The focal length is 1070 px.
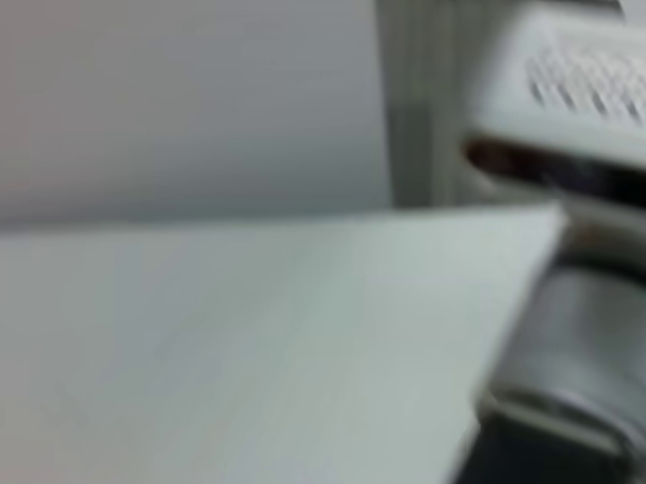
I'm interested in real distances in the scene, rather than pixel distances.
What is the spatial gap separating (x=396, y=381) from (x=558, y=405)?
276 millimetres

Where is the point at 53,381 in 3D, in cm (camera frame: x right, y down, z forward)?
(-15.3, 7.9, 59.6)

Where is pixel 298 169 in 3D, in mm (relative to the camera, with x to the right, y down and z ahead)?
(-17, -48, 722)

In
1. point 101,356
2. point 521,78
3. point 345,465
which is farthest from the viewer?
point 101,356

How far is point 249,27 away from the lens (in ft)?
2.166

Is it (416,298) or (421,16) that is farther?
(421,16)

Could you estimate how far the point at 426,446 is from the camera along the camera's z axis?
0.530m

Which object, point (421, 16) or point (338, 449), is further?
point (421, 16)

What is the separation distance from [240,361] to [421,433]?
11.4 cm

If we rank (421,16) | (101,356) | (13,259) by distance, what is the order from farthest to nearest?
(421,16) > (13,259) > (101,356)

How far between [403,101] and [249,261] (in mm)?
1500

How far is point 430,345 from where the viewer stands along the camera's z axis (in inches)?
23.08

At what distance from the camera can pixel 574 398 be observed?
29.2 centimetres

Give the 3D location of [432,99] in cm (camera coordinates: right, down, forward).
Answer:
(20.7, -27.3, 211.6)

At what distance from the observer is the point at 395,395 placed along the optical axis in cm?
56.0

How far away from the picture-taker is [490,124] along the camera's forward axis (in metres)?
0.267

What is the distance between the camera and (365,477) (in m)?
0.518

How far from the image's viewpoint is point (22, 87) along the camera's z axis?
0.689 m

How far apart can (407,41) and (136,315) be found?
1.772 m

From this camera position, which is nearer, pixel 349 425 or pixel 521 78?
pixel 521 78

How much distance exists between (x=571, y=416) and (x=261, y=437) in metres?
0.276

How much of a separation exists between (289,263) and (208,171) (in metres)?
0.108

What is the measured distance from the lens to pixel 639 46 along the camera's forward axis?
0.268 m
